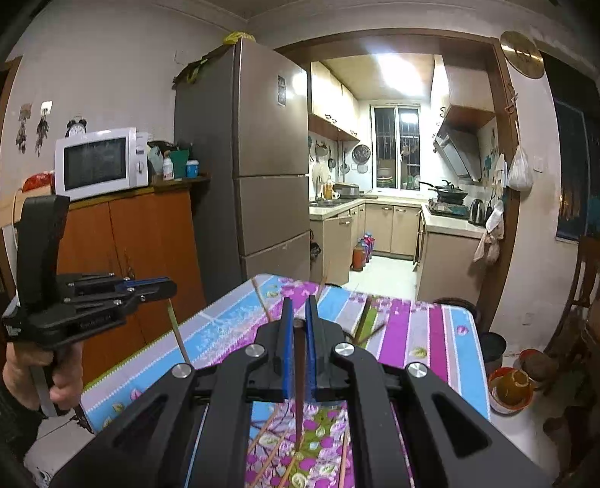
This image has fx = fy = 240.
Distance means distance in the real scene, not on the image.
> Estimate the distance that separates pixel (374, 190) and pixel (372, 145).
Approximately 70.9 cm
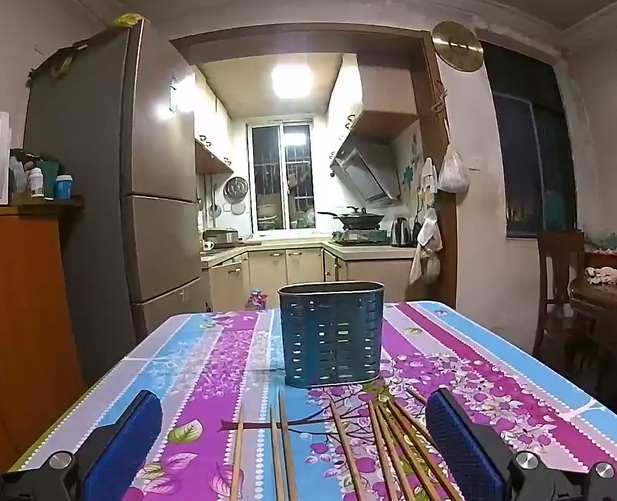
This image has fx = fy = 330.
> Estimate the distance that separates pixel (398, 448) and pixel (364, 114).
Approximately 198.5 cm
